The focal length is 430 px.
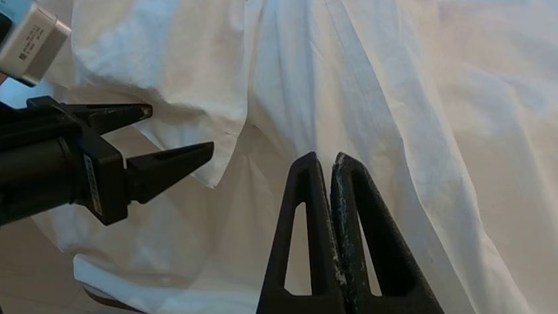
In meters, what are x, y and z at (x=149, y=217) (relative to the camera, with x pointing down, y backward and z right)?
(0.070, -0.496, -0.149)

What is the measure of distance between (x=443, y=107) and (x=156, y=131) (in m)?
0.224

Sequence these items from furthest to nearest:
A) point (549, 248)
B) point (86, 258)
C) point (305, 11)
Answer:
1. point (86, 258)
2. point (305, 11)
3. point (549, 248)

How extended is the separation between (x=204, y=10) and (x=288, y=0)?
70 mm

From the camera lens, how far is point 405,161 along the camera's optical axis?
267mm

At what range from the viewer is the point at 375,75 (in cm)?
28.2

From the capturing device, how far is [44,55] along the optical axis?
240mm

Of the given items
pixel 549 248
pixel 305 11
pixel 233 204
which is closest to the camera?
pixel 549 248

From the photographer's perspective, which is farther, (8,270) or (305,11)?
(8,270)

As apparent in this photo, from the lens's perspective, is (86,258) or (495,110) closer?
(495,110)

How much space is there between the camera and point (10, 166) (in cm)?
24.7

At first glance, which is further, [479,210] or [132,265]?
[132,265]

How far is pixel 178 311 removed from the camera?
50.8 centimetres

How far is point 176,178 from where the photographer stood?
0.300 m

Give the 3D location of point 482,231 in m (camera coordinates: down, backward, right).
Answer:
(0.045, -0.250, 0.124)

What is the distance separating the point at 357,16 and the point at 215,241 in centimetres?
29.9

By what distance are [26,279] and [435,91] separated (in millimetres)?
1002

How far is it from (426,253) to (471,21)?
23.7cm

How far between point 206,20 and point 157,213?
235 mm

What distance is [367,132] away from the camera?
11.07 inches

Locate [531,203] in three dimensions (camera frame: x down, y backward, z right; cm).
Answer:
(3.0, -26.3, 16.2)

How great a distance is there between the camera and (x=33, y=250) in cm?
101.4

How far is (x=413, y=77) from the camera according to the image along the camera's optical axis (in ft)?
0.906
